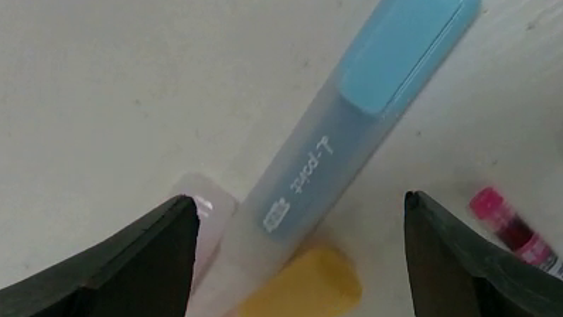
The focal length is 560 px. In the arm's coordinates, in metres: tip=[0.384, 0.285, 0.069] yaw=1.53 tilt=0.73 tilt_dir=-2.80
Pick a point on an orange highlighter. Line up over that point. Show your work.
Orange highlighter: at (314, 290)
Going straight down, the gripper lands at: (329, 178)
Error right in the picture ~ -0.005 m
Error up in the picture ~ -0.036 m
Picture right, in the arm's axes = (cos(yaw), sin(yaw)) = (cos(1.53), sin(1.53)) = (0.041, 0.999)
Picture up, in the arm's axes = (-sin(yaw), cos(yaw)) = (-0.999, 0.041)
Move = error right * picture right + error up * picture up = -0.005 * (0.041, 0.999) + (-0.036) * (-0.999, 0.041) = (0.036, -0.006) m
Target = tip + move = (0.384, 0.285) + (0.036, -0.006) = (0.420, 0.279) m
Length of the move = sqrt(0.036**2 + (-0.006)**2) = 0.036 m
Lined up before moving (within 0.02 m)? 0.036 >= 0.02, so no
